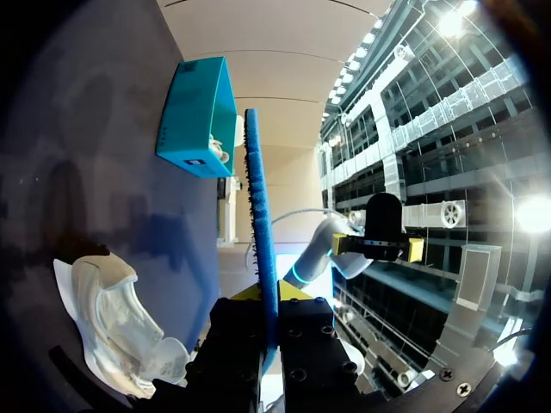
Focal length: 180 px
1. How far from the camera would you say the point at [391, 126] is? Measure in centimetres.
Around 398.1 cm
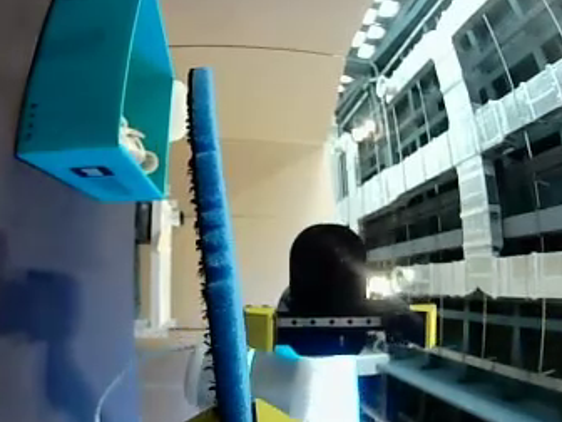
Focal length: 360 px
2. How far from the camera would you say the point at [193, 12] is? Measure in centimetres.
Around 194.2 cm
